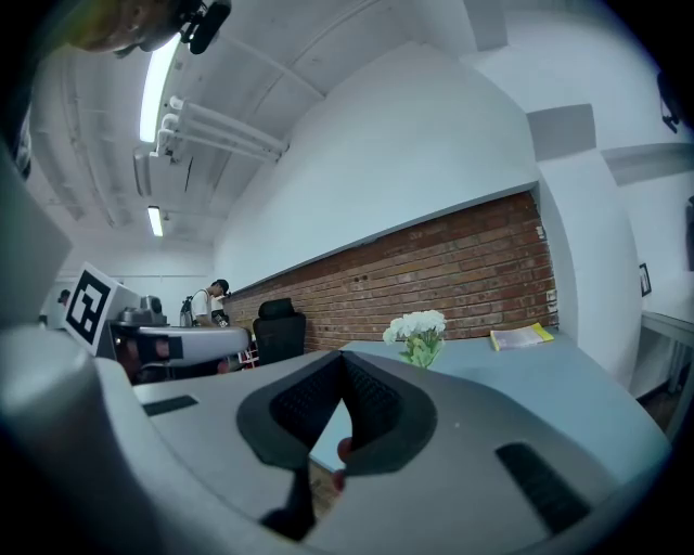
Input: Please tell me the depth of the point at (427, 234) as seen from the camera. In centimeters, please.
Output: roughly 86.0 centimeters
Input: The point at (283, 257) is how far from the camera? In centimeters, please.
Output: roughly 152.3 centimeters
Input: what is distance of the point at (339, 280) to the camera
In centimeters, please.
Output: roughly 126.0 centimeters
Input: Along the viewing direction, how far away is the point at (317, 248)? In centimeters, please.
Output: roughly 122.0 centimeters
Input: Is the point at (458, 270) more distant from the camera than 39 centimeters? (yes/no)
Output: yes
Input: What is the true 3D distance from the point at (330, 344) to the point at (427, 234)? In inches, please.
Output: roughly 44.1 inches
